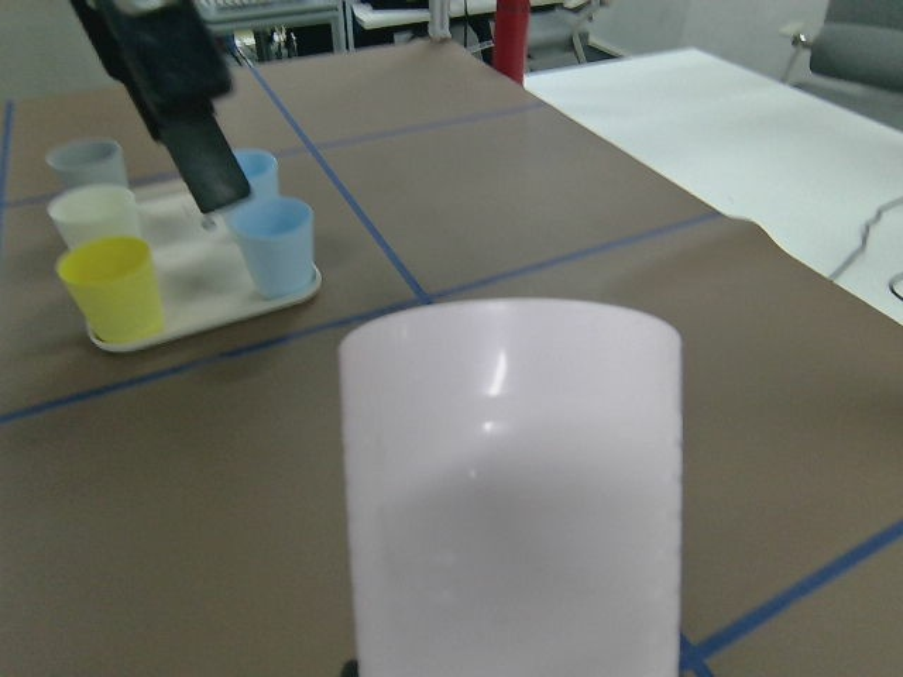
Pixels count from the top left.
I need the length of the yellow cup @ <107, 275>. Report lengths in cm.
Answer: roughly 9.4 cm
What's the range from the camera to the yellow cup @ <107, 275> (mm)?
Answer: roughly 602 mm
